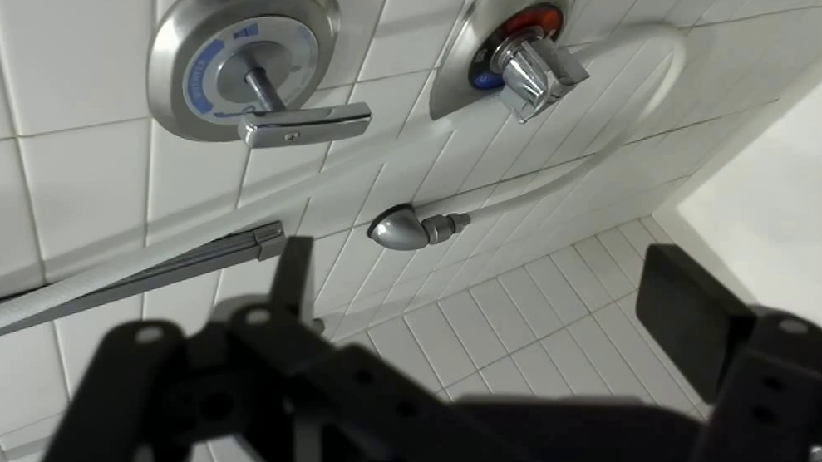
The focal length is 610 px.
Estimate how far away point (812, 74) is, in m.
1.16
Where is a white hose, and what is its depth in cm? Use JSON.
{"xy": [16, 310], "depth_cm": 42.6}
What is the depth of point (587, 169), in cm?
89.7
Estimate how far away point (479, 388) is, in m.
1.01
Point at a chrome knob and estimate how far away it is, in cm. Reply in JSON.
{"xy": [540, 69], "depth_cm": 49.3}
